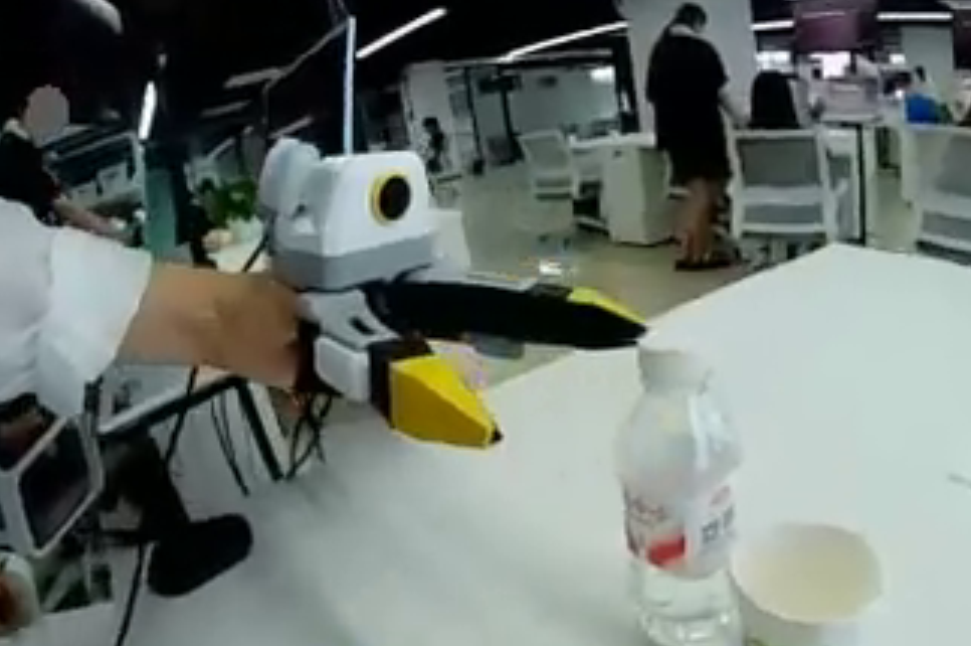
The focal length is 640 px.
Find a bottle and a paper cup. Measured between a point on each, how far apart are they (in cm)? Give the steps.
Bottle: pixel (676, 436), depth ~ 28.5 cm
Paper cup: pixel (803, 578), depth ~ 26.7 cm
Offset across the image ~ 8.7 cm
Depth offset = 28.5 - 26.7 = 1.8 cm
Total distance = sqrt(offset across the image**2 + depth offset**2) = sqrt(8.7**2 + 1.8**2) = 8.9 cm
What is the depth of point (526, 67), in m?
5.097
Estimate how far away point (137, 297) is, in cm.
27.4
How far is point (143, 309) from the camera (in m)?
0.278
